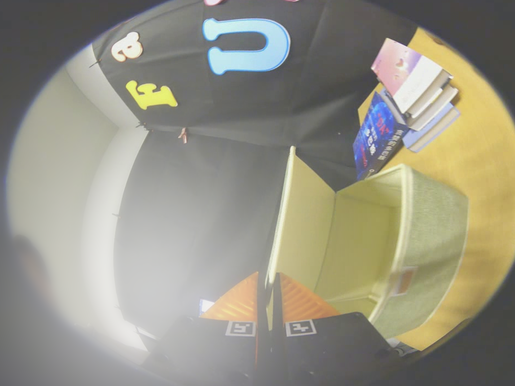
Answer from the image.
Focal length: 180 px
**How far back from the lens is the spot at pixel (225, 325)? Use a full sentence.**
Measured from the camera, the spot at pixel (225, 325) is 5.8 cm away.

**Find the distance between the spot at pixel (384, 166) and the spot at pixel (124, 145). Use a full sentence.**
The vector from the spot at pixel (384, 166) to the spot at pixel (124, 145) has a length of 170.3 cm.

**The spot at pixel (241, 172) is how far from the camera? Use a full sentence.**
Looking through the camera, the spot at pixel (241, 172) is about 101.2 cm away.

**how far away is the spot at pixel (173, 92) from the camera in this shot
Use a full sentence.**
In camera coordinates, the spot at pixel (173, 92) has a depth of 73.7 cm.

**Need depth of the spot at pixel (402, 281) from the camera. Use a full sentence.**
The spot at pixel (402, 281) lies at roughly 11.2 cm from the camera.

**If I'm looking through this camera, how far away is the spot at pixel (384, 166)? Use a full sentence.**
The spot at pixel (384, 166) lies at roughly 38.6 cm from the camera.

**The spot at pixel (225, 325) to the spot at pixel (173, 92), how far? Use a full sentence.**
As the crow flies, the spot at pixel (225, 325) to the spot at pixel (173, 92) is 105.4 cm.

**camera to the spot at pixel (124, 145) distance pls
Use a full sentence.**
Along the camera's viewing axis, the spot at pixel (124, 145) is 116.7 cm out.

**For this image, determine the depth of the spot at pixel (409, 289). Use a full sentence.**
Along the camera's viewing axis, the spot at pixel (409, 289) is 11.2 cm out.

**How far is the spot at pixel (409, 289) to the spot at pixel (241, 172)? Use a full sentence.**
The distance separating the spot at pixel (409, 289) and the spot at pixel (241, 172) is roughly 96.9 cm.

